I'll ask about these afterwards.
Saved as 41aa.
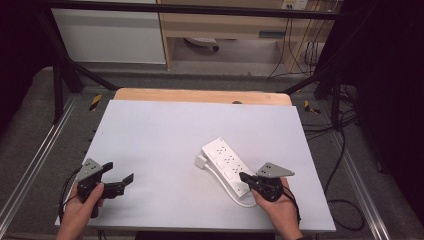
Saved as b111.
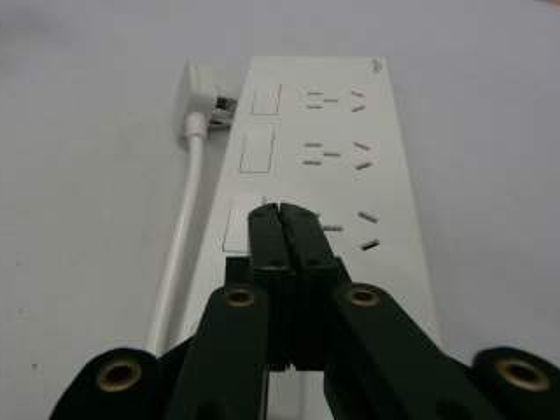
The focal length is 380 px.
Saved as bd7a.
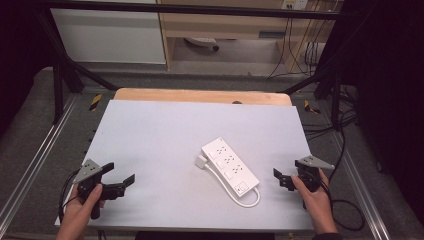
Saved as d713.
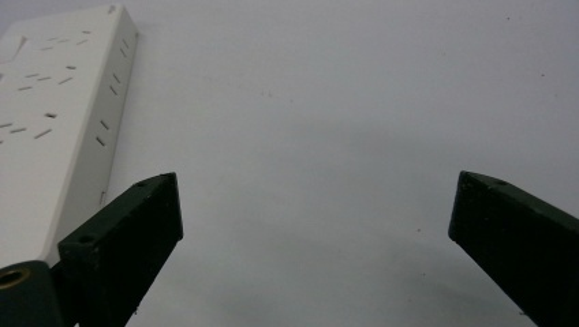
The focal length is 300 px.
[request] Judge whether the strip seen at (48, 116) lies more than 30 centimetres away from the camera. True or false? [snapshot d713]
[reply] False.
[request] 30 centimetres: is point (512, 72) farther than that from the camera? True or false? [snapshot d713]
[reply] False.
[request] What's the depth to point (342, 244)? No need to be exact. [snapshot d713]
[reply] Maybe 12 centimetres.
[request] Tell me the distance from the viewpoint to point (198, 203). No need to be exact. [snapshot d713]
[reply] 14 centimetres or so.
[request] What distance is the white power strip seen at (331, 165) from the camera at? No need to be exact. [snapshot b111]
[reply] 18 centimetres, roughly.
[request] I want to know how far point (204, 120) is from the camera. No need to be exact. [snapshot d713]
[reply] Roughly 17 centimetres.
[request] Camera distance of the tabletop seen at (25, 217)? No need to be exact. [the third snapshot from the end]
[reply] Looks like 19 centimetres.
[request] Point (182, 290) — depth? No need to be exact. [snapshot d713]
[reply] The camera is 12 centimetres from point (182, 290).
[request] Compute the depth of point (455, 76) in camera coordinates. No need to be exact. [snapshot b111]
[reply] Point (455, 76) sits about 27 centimetres away.
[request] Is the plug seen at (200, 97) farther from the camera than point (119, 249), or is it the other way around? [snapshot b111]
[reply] The plug seen at (200, 97) is deeper.
